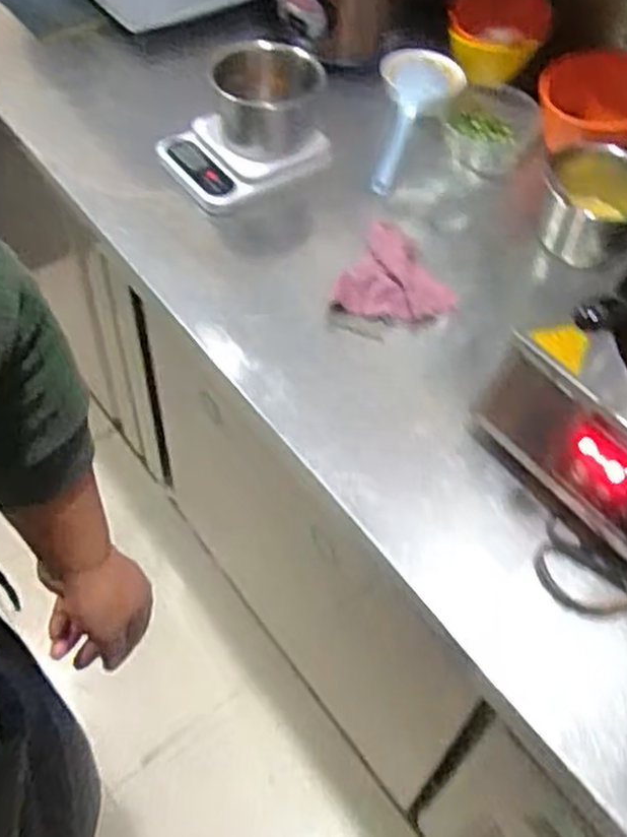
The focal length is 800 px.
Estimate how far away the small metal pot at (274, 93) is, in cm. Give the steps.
Opposite edges: (266, 40), (266, 161)
Real size ~ 15.3 cm
Size in the image = 161 - 40 = 121 px
Distance from the camera = focal length * real size / size in the image = 800 * 15.3 / 121 = 101.2 cm
